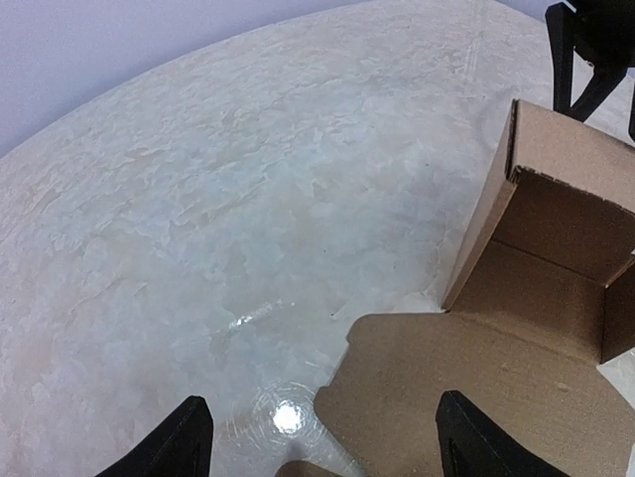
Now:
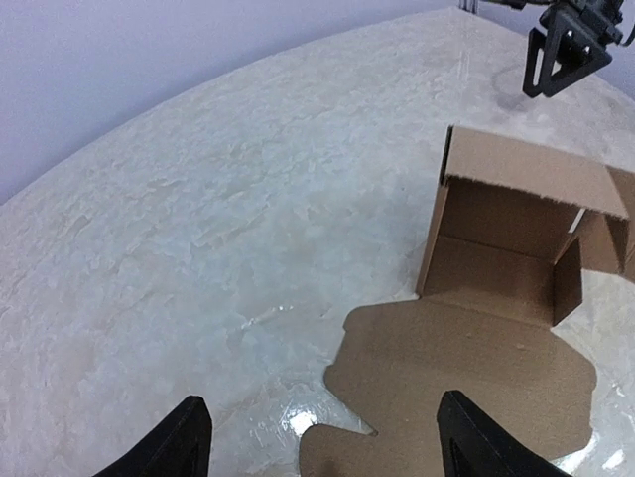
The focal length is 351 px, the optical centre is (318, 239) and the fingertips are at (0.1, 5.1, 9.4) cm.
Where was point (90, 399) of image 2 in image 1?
[46, 408]
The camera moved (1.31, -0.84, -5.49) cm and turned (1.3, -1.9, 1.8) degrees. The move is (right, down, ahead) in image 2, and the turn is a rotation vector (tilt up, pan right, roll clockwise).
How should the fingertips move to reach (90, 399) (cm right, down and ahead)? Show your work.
Match in image 1: (46, 408)
Lens distortion: too large to triangulate
Depth ≈ 22.4 cm
Right of the camera ≈ -18.7 cm
Down from the camera ≈ 13.2 cm
Offset = (right, down, depth) − fingertips = (-18.7, 13.2, 22.4) − (0.1, 5.1, 9.4) = (-18.8, 8.1, 13.0) cm
Between the fingers? no
